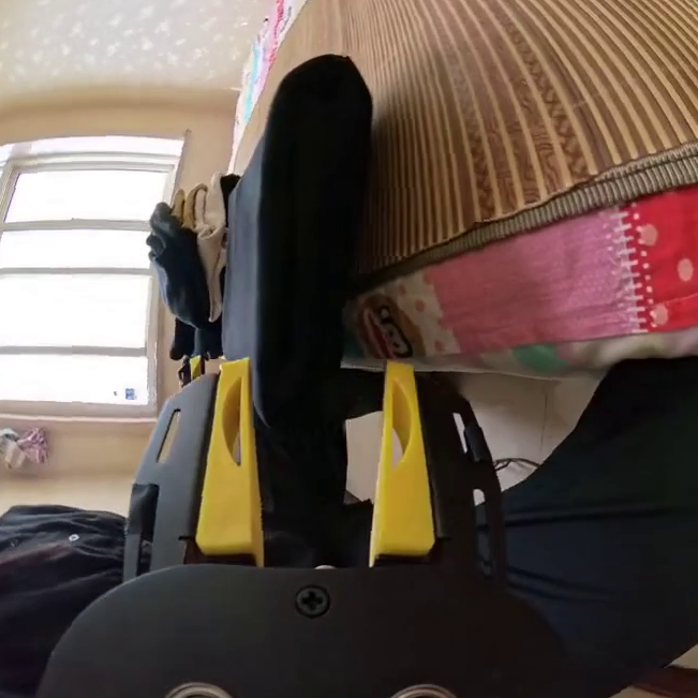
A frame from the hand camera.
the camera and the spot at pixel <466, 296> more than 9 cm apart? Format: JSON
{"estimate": true}
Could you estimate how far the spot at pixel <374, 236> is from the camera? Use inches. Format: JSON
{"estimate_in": 9.8}
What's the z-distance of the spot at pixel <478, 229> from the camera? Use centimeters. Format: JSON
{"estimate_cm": 16.1}
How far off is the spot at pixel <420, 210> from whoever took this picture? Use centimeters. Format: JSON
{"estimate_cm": 20.3}
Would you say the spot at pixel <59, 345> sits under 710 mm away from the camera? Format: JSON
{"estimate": false}
